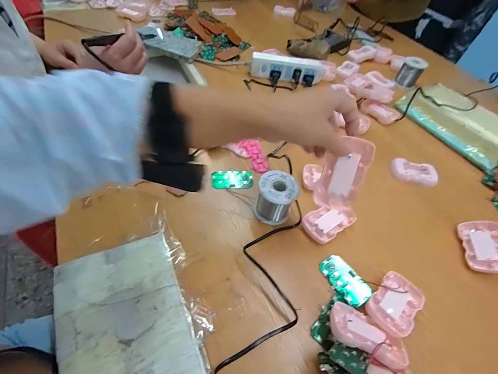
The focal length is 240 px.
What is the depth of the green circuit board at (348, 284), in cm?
34.5
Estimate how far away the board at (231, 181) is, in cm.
43.4
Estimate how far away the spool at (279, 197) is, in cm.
38.3
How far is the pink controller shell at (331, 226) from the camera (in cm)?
39.9
